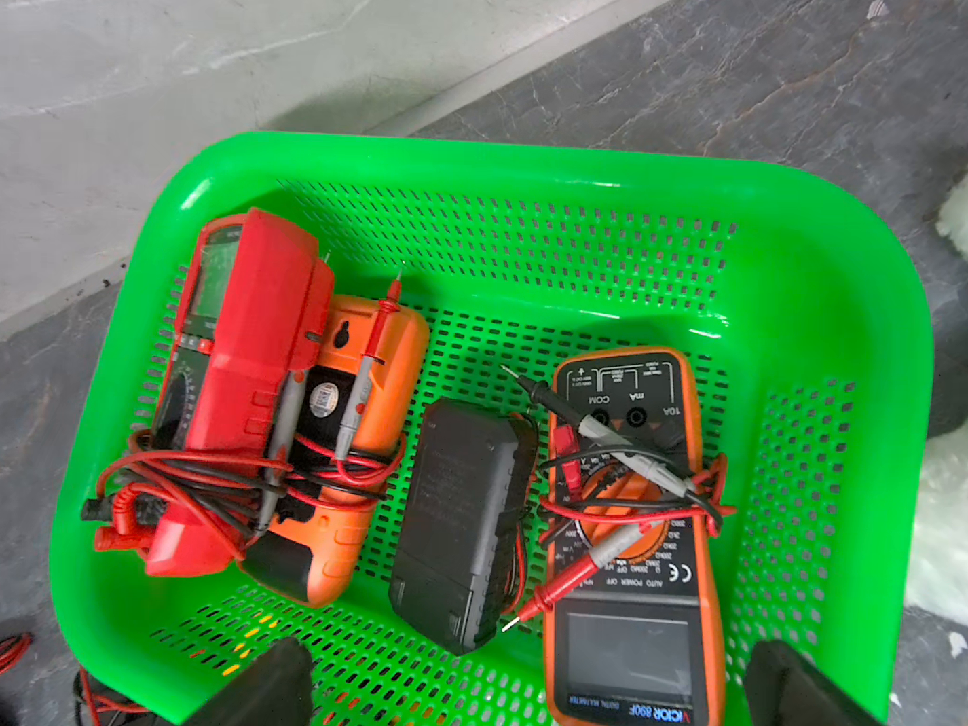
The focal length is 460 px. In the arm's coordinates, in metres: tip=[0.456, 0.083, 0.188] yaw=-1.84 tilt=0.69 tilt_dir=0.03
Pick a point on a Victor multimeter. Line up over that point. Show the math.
Victor multimeter: pixel (630, 553)
Spot straight below the gripper: (604, 569)
Error right in the picture ≈ 0.012 m
Error up in the picture ≈ 0.006 m
Picture right, in the arm's axes = (cos(yaw), sin(yaw)) = (cos(-1.84), sin(-1.84)) = (-0.266, -0.964)
Picture up, in the arm's axes = (-sin(yaw), cos(yaw)) = (0.964, -0.266)
Move = error right * picture right + error up * picture up = 0.012 * (-0.266, -0.964) + 0.006 * (0.964, -0.266) = (0.003, -0.013) m
Target = tip + move = (0.456, 0.083) + (0.003, -0.013) = (0.459, 0.070) m
Distance to move = sqrt(0.003^2 + (-0.013)^2) = 0.013 m
Lined up to begin with (within 0.02 m)? 0.013 < 0.02, so yes
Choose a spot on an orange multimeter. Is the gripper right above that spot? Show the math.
Orange multimeter: pixel (376, 357)
Spot straight below the gripper: (604, 569)
Error right in the picture ≈ -0.125 m
Error up in the picture ≈ 0.101 m
Picture right, in the arm's axes = (cos(yaw), sin(yaw)) = (cos(-1.84), sin(-1.84)) = (-0.266, -0.964)
Picture up, in the arm's axes = (-sin(yaw), cos(yaw)) = (0.964, -0.266)
Move = error right * picture right + error up * picture up = -0.125 * (-0.266, -0.964) + 0.101 * (0.964, -0.266) = (0.131, 0.094) m
Target = tip + move = (0.456, 0.083) + (0.131, 0.094) = (0.587, 0.177) m
Distance to move = sqrt(0.131^2 + 0.094^2) = 0.161 m
Lined up (within 0.02 m)? 0.161 >= 0.02, so no
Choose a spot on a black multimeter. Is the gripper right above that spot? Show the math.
Black multimeter: pixel (468, 520)
Spot straight below the gripper: (604, 569)
Error right in the picture ≈ -0.070 m
Error up in the picture ≈ 0.019 m
Picture right, in the arm's axes = (cos(yaw), sin(yaw)) = (cos(-1.84), sin(-1.84)) = (-0.266, -0.964)
Picture up, in the arm's axes = (-sin(yaw), cos(yaw)) = (0.964, -0.266)
Move = error right * picture right + error up * picture up = -0.070 * (-0.266, -0.964) + 0.019 * (0.964, -0.266) = (0.037, 0.062) m
Target = tip + move = (0.456, 0.083) + (0.037, 0.062) = (0.493, 0.145) m
Distance to move = sqrt(0.037^2 + 0.062^2) = 0.072 m
Lined up (within 0.02 m)? 0.072 >= 0.02, so no
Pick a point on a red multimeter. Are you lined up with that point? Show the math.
Red multimeter: pixel (250, 329)
Spot straight below the gripper: (604, 569)
Error right in the picture ≈ -0.162 m
Error up in the picture ≈ 0.104 m
Picture right, in the arm's axes = (cos(yaw), sin(yaw)) = (cos(-1.84), sin(-1.84)) = (-0.266, -0.964)
Picture up, in the arm's axes = (-sin(yaw), cos(yaw)) = (0.964, -0.266)
Move = error right * picture right + error up * picture up = -0.162 * (-0.266, -0.964) + 0.104 * (0.964, -0.266) = (0.143, 0.129) m
Target = tip + move = (0.456, 0.083) + (0.143, 0.129) = (0.599, 0.212) m
Distance to move = sqrt(0.143^2 + 0.129^2) = 0.193 m
Lined up (within 0.02 m)? 0.193 >= 0.02, so no
